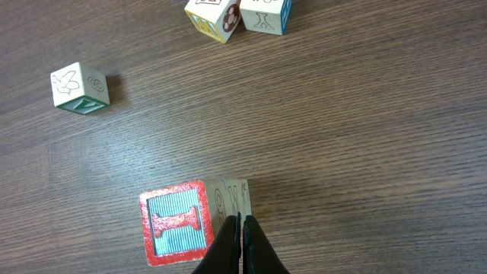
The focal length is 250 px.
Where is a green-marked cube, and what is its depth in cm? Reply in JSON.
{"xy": [80, 90], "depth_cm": 19.4}
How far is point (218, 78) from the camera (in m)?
0.20
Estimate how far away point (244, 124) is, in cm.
19.3
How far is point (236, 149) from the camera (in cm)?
19.1
